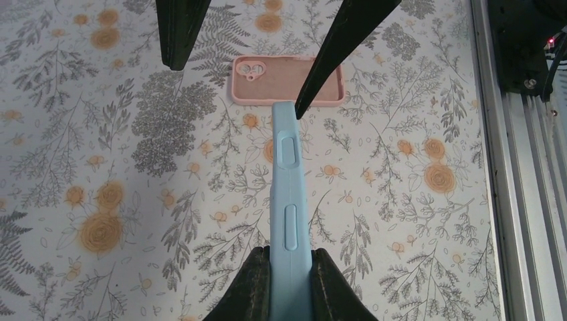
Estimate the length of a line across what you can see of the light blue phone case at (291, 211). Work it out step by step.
Real size ≈ 1.2 cm
Endpoints: (270, 211), (306, 211)
Size in the image = 306 − 270 = 36 px
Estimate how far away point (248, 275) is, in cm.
7.2
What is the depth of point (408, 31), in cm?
45.2
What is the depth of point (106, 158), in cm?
34.6
